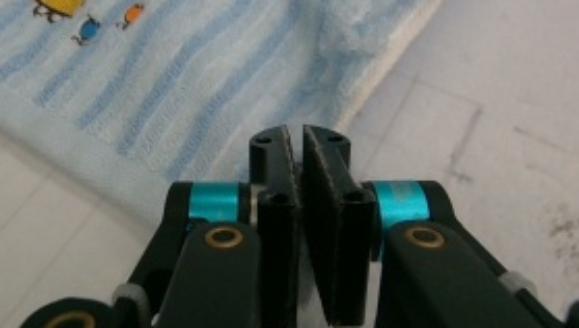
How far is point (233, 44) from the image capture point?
0.144 meters

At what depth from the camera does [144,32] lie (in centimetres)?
14.7

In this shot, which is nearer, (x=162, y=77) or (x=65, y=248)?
(x=65, y=248)

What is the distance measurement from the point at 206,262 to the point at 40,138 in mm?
96

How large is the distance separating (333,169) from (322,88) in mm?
53

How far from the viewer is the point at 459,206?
0.120m

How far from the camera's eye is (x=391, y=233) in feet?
0.231

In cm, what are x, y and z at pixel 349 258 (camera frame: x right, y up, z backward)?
(1.0, -1.6, -7.7)

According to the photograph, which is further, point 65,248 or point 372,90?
point 372,90

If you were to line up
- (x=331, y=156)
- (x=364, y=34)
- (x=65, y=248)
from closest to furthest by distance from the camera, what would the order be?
(x=331, y=156) < (x=65, y=248) < (x=364, y=34)

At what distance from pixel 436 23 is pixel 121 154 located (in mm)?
107

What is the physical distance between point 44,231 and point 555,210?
5.21 inches

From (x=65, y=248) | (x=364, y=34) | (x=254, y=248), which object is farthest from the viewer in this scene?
(x=364, y=34)

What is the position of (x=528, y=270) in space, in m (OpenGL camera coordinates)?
(0.056, -0.025, -0.112)

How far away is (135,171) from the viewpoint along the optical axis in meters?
0.125

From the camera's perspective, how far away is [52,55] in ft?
0.472

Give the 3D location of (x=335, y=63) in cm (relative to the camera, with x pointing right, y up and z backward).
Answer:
(1.3, 3.0, -13.5)

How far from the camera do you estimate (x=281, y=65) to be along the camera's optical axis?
14.0 centimetres

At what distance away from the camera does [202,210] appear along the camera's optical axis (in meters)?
0.081

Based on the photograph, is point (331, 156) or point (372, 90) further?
point (372, 90)

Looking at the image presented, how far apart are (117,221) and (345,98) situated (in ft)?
0.228

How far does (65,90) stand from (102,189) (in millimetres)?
40

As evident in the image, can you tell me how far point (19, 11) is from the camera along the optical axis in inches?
5.98
